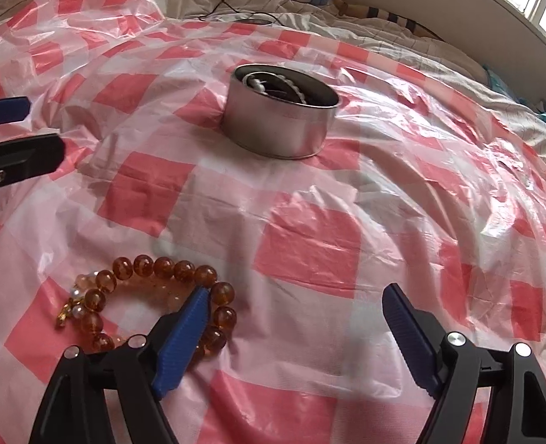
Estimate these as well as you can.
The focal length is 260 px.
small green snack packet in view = no
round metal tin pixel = (280, 127)
